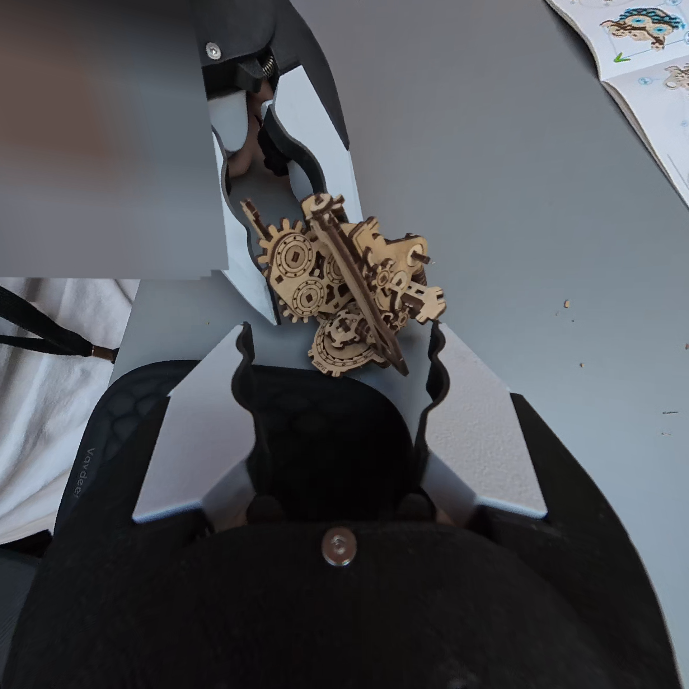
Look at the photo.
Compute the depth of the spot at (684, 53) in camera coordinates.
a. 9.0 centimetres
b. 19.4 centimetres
b
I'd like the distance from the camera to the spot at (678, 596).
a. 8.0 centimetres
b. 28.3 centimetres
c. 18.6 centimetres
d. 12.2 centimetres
d
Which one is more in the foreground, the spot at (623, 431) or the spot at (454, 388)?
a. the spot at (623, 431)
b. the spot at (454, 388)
b
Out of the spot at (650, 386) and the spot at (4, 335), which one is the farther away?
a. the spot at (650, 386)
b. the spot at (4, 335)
b
